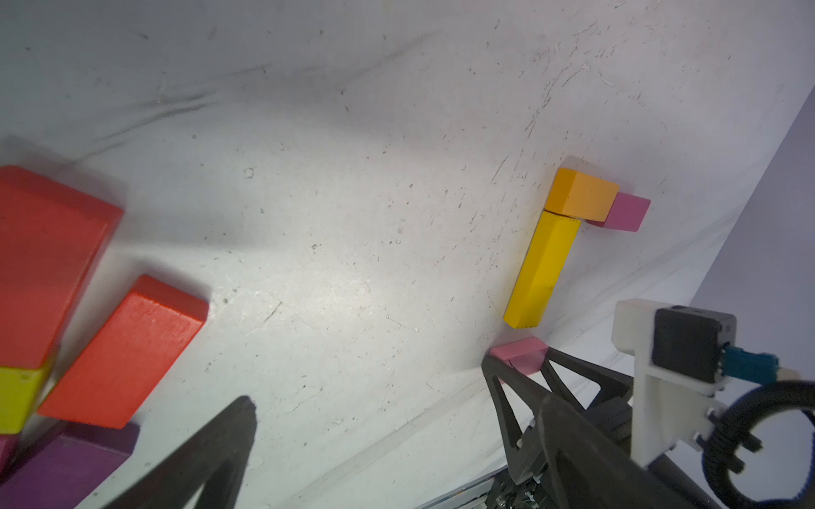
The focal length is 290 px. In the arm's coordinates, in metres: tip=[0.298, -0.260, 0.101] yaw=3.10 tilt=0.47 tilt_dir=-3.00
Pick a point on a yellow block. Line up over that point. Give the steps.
Yellow block: at (556, 232)
Spot straight below the gripper: (335, 293)
Gap right in the image ≈ 0.161 m
Gap up in the image ≈ 0.015 m
Image right, in the arm's axes = (cos(yaw), sin(yaw)) = (cos(3.10), sin(3.10)) = (-0.999, 0.042)
Image up, in the arm's axes = (-sin(yaw), cos(yaw)) = (-0.042, -0.999)
Move = gap right × image right + gap up × image up = 0.161 × (-0.999, 0.042) + 0.015 × (-0.042, -0.999) = (-0.161, -0.008) m
Goal = tip + move = (0.298, -0.260) + (-0.161, -0.008) = (0.137, -0.268) m
Length of the move = √((-0.161)² + (-0.008)²) = 0.161 m
Lined up to begin with (within 0.02 m)? 0.161 ≥ 0.02, so no
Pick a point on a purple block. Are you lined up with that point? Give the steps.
Purple block: at (72, 457)
Spot straight below the gripper: (335, 293)
Gap right in the image ≈ -0.119 m
Gap up in the image ≈ -0.037 m
Image right, in the arm's axes = (cos(yaw), sin(yaw)) = (cos(3.10), sin(3.10)) = (-0.999, 0.042)
Image up, in the arm's axes = (-sin(yaw), cos(yaw)) = (-0.042, -0.999)
Move = gap right × image right + gap up × image up = -0.119 × (-0.999, 0.042) + (-0.037) × (-0.042, -0.999) = (0.120, 0.032) m
Goal = tip + move = (0.298, -0.260) + (0.120, 0.032) = (0.418, -0.228) m
Length of the move = √(0.120² + 0.032²) = 0.124 m
Lined up (within 0.02 m)? 0.124 ≥ 0.02, so no
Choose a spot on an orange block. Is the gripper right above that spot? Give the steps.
Orange block: at (157, 320)
Spot straight below the gripper: (335, 293)
Gap right in the image ≈ -0.076 m
Gap up in the image ≈ 0.015 m, ignoring height (the point only appears below the landing spot because of the viewpoint)
Image right, in the arm's axes = (cos(yaw), sin(yaw)) = (cos(3.10), sin(3.10)) = (-0.999, 0.042)
Image up, in the arm's axes = (-sin(yaw), cos(yaw)) = (-0.042, -0.999)
Move = gap right × image right + gap up × image up = -0.076 × (-0.999, 0.042) + 0.015 × (-0.042, -0.999) = (0.075, -0.018) m
Goal = tip + move = (0.298, -0.260) + (0.075, -0.018) = (0.373, -0.278) m
Length of the move = √(0.075² + (-0.018)²) = 0.077 m
Lined up (within 0.02 m)? 0.077 ≥ 0.02, so no
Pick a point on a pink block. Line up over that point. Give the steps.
Pink block: at (626, 214)
Spot straight below the gripper: (335, 293)
Gap right in the image ≈ 0.249 m
Gap up in the image ≈ 0.016 m
Image right, in the arm's axes = (cos(yaw), sin(yaw)) = (cos(3.10), sin(3.10)) = (-0.999, 0.042)
Image up, in the arm's axes = (-sin(yaw), cos(yaw)) = (-0.042, -0.999)
Move = gap right × image right + gap up × image up = 0.249 × (-0.999, 0.042) + 0.016 × (-0.042, -0.999) = (-0.249, -0.006) m
Goal = tip + move = (0.298, -0.260) + (-0.249, -0.006) = (0.049, -0.266) m
Length of the move = √((-0.249)² + (-0.006)²) = 0.249 m
Lined up to begin with (within 0.02 m)? 0.249 ≥ 0.02, so no
